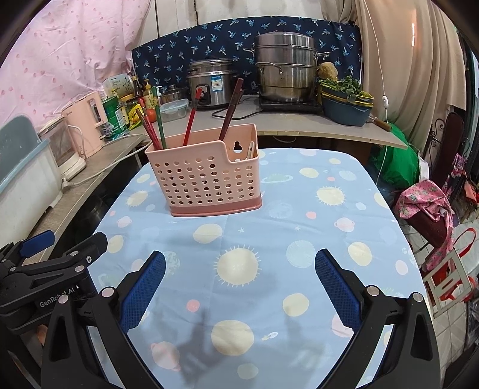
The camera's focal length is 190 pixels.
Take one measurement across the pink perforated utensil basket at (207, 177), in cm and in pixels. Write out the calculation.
Actual size ≈ 15.9 cm
Opposite edges: (199, 130), (211, 215)
Apparent size = √((211 − 199)² + (215 − 130)²) = 86 px
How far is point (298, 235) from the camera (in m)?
0.293
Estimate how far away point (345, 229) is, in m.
0.289
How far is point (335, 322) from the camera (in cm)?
18.0
